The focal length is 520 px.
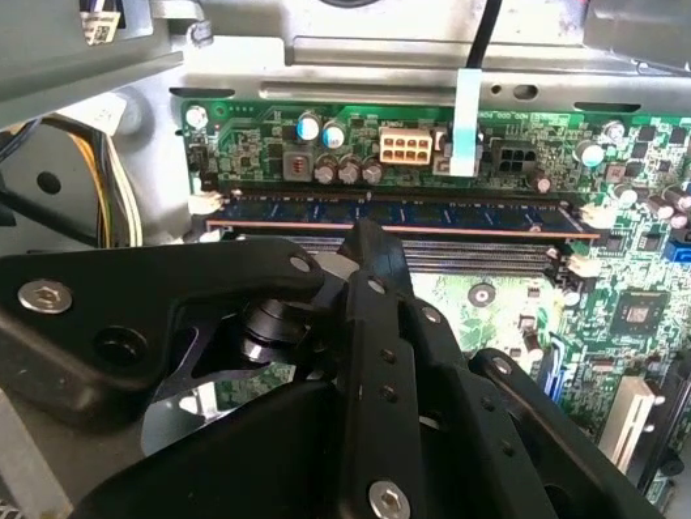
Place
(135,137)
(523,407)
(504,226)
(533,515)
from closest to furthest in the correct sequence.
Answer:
1. (533,515)
2. (523,407)
3. (504,226)
4. (135,137)

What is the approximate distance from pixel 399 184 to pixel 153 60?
9.7cm

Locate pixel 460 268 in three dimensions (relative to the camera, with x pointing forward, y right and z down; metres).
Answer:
(0.217, 0.048, 0.004)

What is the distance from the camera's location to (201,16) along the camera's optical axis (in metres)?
0.17

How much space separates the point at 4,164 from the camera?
22.0cm

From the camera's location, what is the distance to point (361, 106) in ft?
0.63

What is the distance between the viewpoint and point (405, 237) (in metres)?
0.21

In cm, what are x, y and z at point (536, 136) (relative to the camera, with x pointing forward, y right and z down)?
(19.5, 7.3, -4.7)

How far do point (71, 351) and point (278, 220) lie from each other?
122 millimetres

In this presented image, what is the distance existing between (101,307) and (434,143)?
0.14m

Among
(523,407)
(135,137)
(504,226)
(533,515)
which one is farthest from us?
(135,137)

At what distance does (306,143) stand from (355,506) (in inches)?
6.21

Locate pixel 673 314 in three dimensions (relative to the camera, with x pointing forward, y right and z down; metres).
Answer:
(0.230, 0.149, 0.025)

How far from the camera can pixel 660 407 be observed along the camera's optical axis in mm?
244

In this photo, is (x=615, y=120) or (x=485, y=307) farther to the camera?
(x=485, y=307)

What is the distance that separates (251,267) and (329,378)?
0.03 metres

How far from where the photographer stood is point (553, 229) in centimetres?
18.0

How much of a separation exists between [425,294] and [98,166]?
0.14 meters

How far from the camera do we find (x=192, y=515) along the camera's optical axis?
0.190 ft

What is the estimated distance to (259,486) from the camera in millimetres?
65

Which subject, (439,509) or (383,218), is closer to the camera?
(439,509)

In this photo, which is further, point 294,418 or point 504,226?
point 504,226

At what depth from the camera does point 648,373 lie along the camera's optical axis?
24.5cm
